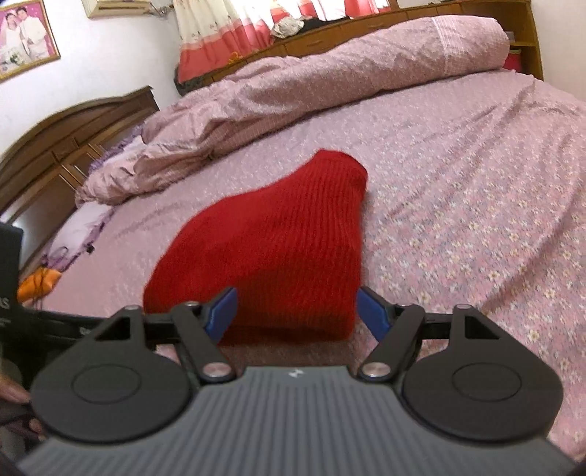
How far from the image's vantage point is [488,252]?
211mm

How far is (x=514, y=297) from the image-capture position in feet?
0.559

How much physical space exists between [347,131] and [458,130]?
0.820 ft

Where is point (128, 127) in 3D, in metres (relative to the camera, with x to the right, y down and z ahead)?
(-1.211, -0.704, 1.596)

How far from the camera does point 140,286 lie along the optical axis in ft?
1.338

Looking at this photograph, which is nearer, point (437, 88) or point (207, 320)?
point (207, 320)

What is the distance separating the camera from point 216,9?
77.86 inches

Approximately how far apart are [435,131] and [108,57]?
236.3cm

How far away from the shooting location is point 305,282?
0.193 metres

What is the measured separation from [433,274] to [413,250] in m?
0.037

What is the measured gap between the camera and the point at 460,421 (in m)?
0.035

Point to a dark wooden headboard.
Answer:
[66, 146]

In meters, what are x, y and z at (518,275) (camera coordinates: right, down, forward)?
(0.185, 0.042, 0.171)

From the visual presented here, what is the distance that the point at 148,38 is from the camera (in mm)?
1912

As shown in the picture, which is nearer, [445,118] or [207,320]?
[207,320]

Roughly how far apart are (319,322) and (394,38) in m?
0.834

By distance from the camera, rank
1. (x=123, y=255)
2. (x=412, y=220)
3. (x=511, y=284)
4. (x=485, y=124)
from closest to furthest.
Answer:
(x=511, y=284)
(x=412, y=220)
(x=485, y=124)
(x=123, y=255)

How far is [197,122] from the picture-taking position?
2.624 ft
